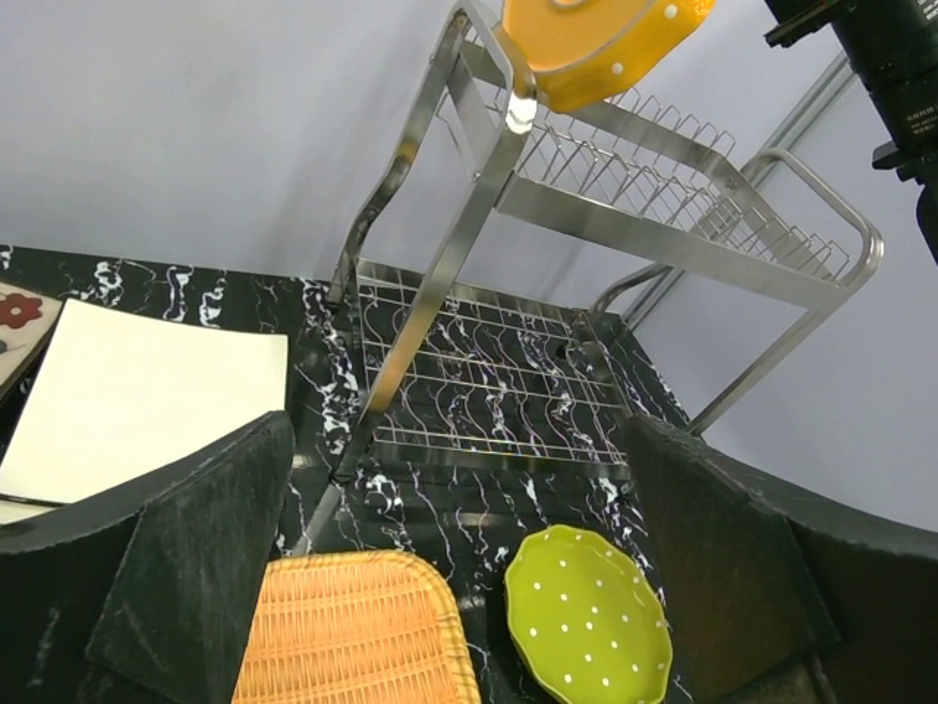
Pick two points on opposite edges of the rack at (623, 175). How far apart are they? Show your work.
Real size ≈ 52.5 cm
Edges: (510, 463), (677, 111)
Size in pixels = sqrt((677 - 510)^2 + (463 - 111)^2) = 390 px
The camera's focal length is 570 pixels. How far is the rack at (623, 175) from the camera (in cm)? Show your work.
Depth = focal length * real size / size in pixels = 570 * 52.5 / 390 = 76.7 cm
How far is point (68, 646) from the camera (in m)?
0.065
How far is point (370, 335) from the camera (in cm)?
75.4
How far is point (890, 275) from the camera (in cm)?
74.0
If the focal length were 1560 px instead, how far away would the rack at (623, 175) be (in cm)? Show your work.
Depth = focal length * real size / size in pixels = 1560 * 52.5 / 390 = 210.0 cm
